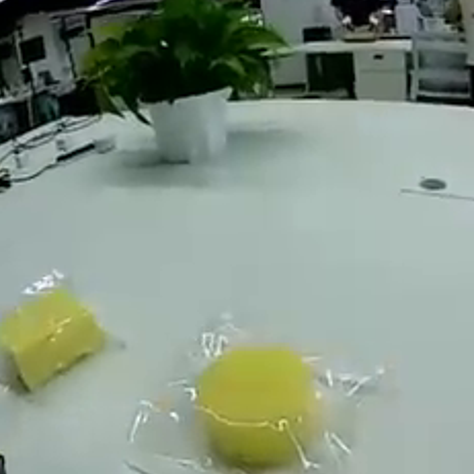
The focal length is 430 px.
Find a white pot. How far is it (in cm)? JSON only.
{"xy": [189, 124], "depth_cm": 74.6}
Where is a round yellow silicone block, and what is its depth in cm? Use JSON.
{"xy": [257, 401], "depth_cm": 25.2}
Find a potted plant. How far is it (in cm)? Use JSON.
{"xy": [193, 52], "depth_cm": 65.0}
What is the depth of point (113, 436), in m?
0.287
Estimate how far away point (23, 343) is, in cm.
32.3
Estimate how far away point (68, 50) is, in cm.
487.9
